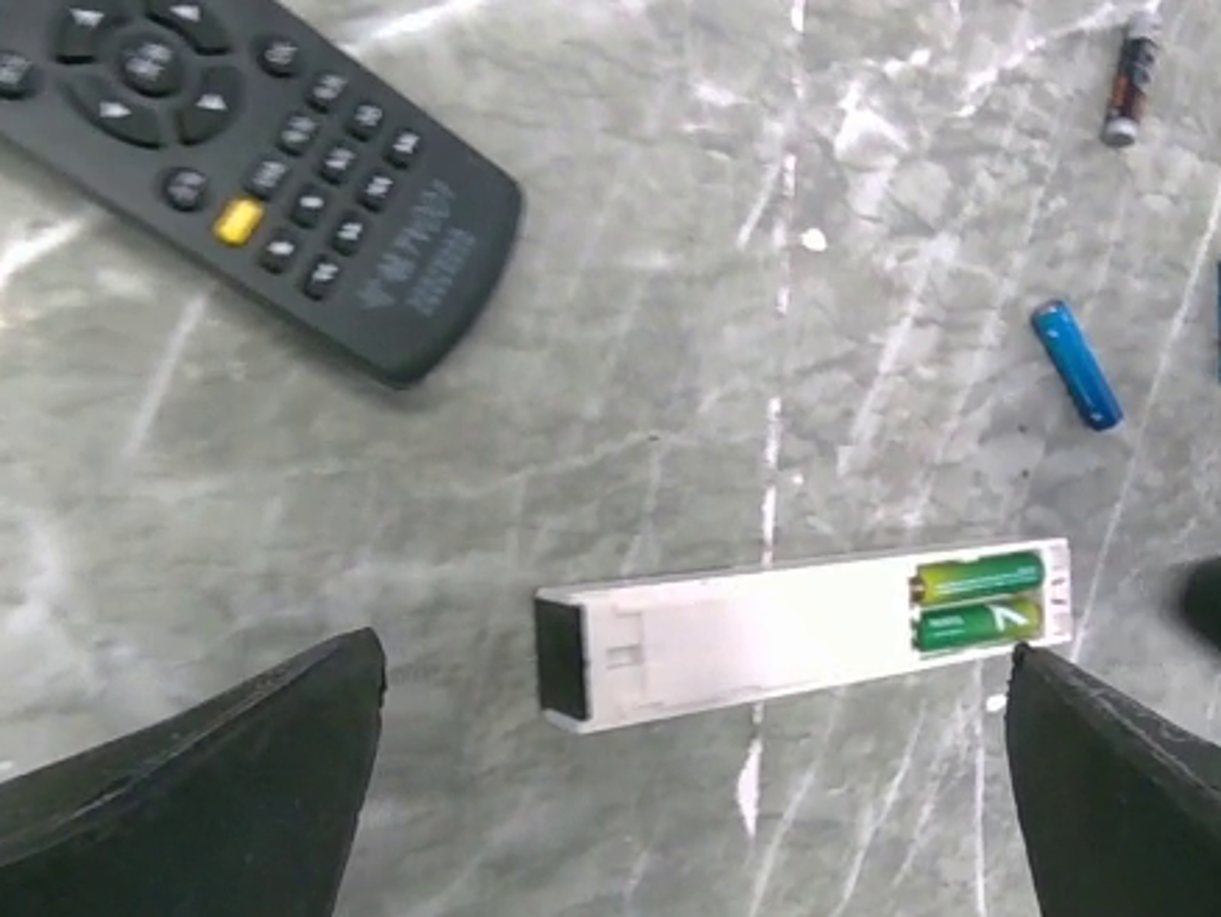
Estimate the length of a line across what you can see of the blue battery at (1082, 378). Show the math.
True span ≈ 4.3 cm
Edge pixels: (1045, 304), (1106, 426)
Apparent span = √((1106 - 1045)² + (426 - 304)²) = 136 px
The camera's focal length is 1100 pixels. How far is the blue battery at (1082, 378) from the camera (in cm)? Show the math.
Depth = focal length × true span / apparent span = 1100 × 4.3 / 136 = 34.8 cm
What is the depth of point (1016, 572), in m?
0.290
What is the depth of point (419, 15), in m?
0.223
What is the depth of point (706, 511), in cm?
26.5
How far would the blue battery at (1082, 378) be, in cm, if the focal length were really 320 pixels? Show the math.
Depth = focal length × true span / apparent span = 320 × 4.3 / 136 = 10.1 cm
